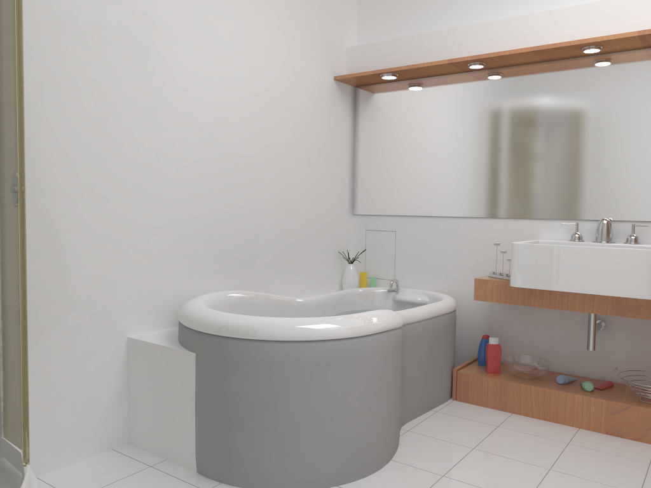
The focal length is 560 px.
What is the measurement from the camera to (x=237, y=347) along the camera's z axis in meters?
2.14

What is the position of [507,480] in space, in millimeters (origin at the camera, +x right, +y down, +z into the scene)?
(730, 950, 2267)

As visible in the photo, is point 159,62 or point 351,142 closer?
point 159,62

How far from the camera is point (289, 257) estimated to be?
3428 millimetres

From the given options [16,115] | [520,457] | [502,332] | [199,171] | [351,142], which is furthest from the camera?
[351,142]

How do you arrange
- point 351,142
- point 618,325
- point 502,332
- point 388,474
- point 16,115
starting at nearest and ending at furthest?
point 16,115 → point 388,474 → point 618,325 → point 502,332 → point 351,142

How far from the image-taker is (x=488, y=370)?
317 centimetres

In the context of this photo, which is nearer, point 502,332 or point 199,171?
point 199,171

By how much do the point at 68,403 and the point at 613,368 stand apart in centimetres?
271

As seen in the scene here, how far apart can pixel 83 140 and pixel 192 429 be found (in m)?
1.26

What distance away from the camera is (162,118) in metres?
2.62

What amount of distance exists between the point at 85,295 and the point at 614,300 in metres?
2.42

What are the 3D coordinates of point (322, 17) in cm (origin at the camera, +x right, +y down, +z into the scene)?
(-2, -144, 357)

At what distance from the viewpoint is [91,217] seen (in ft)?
7.72

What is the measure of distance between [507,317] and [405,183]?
1065mm

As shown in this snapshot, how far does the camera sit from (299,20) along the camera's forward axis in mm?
3388

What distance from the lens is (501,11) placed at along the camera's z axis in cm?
332

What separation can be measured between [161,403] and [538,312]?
214 cm

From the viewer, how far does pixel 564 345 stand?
3192 mm

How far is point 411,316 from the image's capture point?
284cm

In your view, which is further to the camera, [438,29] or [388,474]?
[438,29]

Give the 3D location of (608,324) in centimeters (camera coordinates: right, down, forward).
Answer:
(153, 44, 305)

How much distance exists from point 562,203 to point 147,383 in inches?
93.2
